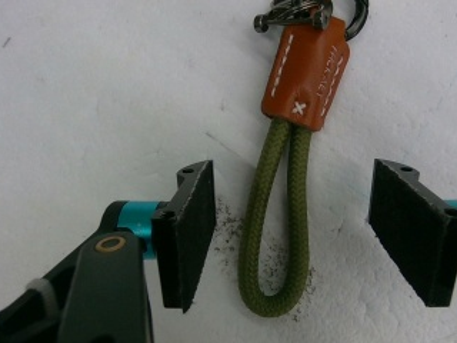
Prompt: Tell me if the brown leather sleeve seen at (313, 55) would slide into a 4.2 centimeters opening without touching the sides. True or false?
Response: True.

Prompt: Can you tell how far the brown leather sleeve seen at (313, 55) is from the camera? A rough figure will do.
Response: About 10 centimeters.

